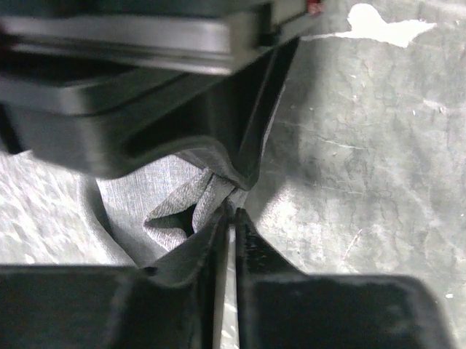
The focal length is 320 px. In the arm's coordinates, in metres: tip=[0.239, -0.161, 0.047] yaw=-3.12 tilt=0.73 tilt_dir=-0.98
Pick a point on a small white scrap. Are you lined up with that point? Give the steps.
Small white scrap: pixel (398, 33)
Spot straight below the gripper: (246, 202)
Offset right in the image ≈ 0.061 m
Offset up in the image ≈ 0.082 m
Image right, in the arm's axes = (cos(yaw), sin(yaw)) = (cos(-3.12), sin(-3.12)) = (-1.000, -0.022)
Image up, in the arm's axes = (-sin(yaw), cos(yaw)) = (0.022, -1.000)
Move = offset right × image right + offset up × image up = 0.061 × (-1.000, -0.022) + 0.082 × (0.022, -1.000) = (-0.059, -0.083) m
Goal = tip + move = (0.239, -0.161) + (-0.059, -0.083) = (0.180, -0.244) m
Distance to move = √((-0.059)² + (-0.083)²) = 0.102 m
Lined up (within 0.02 m)? 0.102 ≥ 0.02, so no
